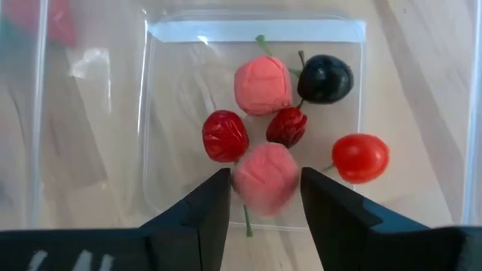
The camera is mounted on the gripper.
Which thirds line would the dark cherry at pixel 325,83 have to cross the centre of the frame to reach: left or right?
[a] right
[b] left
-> b
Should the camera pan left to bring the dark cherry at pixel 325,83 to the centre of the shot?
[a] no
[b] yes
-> a
